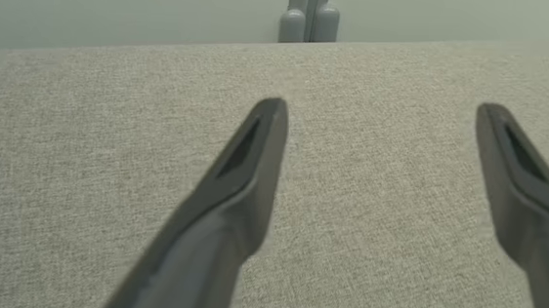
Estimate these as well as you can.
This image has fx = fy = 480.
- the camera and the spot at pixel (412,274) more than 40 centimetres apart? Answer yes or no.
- No.
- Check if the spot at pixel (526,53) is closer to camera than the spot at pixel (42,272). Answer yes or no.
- No.
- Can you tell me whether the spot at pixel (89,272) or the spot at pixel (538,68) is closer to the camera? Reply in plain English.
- Of the spot at pixel (89,272) and the spot at pixel (538,68), the camera is closer to the spot at pixel (89,272).
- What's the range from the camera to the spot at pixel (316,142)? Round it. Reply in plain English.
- The spot at pixel (316,142) appears at a camera distance of 31 centimetres.
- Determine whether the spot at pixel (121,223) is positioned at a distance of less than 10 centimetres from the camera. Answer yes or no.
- No.
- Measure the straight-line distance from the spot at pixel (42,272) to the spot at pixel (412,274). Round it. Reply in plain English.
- The 3D distance between the spot at pixel (42,272) and the spot at pixel (412,274) comes to 17 centimetres.
